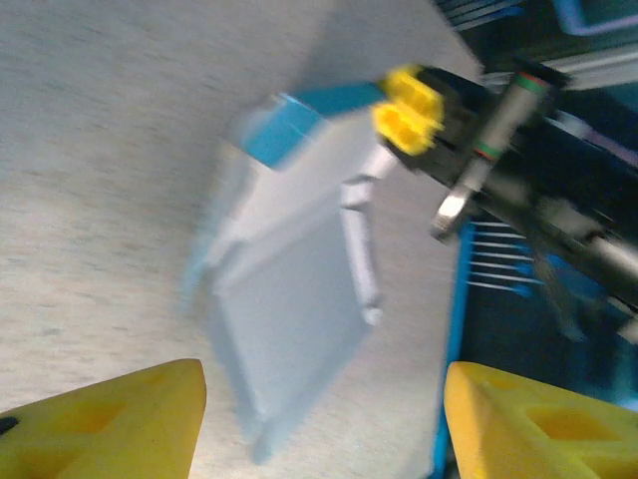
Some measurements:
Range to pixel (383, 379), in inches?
Estimated at 20.1 inches.
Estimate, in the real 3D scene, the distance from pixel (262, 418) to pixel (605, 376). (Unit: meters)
roughly 0.517 meters
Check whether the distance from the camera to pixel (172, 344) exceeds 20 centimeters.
yes
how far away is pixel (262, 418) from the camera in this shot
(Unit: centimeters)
I'd estimate 35.8 centimeters.
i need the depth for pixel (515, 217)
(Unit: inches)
That's 7.9 inches.
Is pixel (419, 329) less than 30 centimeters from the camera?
no
